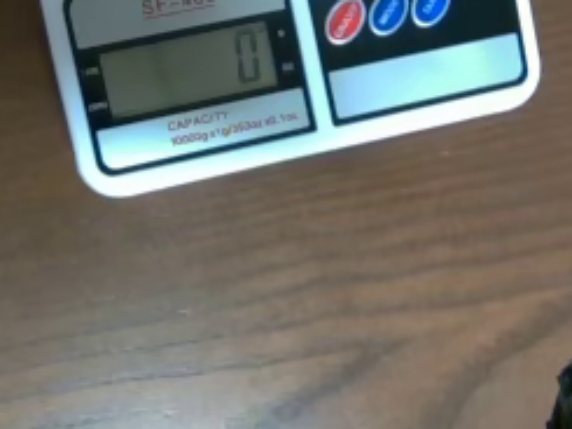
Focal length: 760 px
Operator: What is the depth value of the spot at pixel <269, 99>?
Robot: 22.9 cm.
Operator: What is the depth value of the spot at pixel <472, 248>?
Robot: 26.2 cm.
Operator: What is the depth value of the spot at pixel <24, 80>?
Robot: 22.8 cm.
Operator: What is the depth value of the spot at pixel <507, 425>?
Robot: 26.3 cm.
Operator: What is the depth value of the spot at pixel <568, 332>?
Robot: 26.9 cm.
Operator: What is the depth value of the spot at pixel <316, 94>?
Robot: 23.3 cm.
